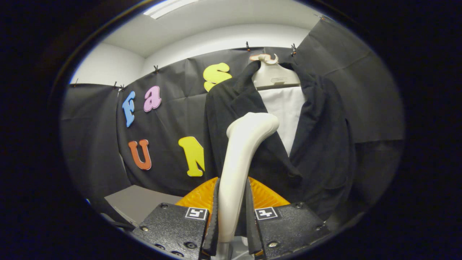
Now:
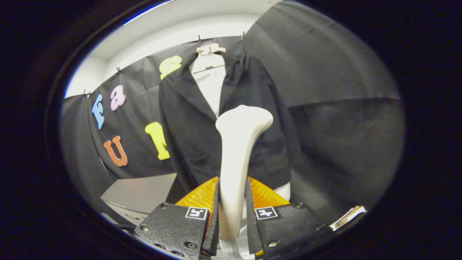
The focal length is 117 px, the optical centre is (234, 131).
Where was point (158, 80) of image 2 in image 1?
[200, 88]
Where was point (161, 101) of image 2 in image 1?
[208, 121]
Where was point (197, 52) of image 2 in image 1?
[258, 60]
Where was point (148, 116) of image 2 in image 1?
[185, 127]
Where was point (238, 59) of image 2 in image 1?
[314, 79]
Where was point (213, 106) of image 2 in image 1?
[287, 143]
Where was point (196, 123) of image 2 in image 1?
[259, 164]
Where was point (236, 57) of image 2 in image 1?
[311, 77]
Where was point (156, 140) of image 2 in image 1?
[189, 155]
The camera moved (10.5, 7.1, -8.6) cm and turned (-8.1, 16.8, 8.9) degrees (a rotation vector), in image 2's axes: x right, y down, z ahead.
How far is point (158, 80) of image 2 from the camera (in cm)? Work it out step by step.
In image 1: (200, 88)
Lens distortion: too large to triangulate
Depth: about 62.0 cm
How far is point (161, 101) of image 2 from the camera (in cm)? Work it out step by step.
In image 1: (208, 121)
Lens distortion: too large to triangulate
Depth: about 35.0 cm
